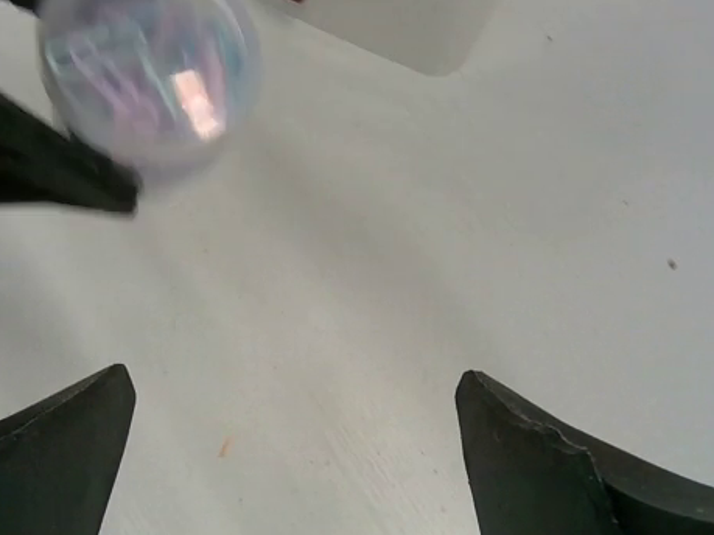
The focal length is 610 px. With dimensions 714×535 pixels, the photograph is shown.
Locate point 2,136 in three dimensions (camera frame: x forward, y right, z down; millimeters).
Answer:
(164, -98, -36)

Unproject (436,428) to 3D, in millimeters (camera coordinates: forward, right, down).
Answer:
(397, 52, 106)

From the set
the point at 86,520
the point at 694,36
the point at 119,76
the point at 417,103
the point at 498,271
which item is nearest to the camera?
the point at 86,520

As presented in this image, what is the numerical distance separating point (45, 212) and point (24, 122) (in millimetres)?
288

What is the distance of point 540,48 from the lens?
518 mm

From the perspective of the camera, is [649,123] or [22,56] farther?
[649,123]

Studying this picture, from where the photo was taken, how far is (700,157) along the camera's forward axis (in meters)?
0.49

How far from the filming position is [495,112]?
49.1 centimetres

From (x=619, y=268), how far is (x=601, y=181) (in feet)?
0.23

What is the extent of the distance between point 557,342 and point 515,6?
0.947 ft

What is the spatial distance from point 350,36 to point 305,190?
13.7cm

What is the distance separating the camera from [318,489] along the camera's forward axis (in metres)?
0.38

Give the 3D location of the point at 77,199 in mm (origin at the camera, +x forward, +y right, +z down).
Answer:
(192, -90, -22)

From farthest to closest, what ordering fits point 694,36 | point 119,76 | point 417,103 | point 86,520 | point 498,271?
point 694,36 > point 417,103 > point 498,271 > point 119,76 > point 86,520

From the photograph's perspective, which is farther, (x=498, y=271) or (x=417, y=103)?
(x=417, y=103)

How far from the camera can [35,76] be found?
462mm

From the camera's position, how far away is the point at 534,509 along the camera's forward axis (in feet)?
0.32

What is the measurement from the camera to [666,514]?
64 millimetres

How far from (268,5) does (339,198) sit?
0.596 ft

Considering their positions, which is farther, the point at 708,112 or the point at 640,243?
the point at 708,112

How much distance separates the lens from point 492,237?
452 mm

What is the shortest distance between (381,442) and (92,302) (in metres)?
0.22

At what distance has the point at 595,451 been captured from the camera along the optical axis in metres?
0.10
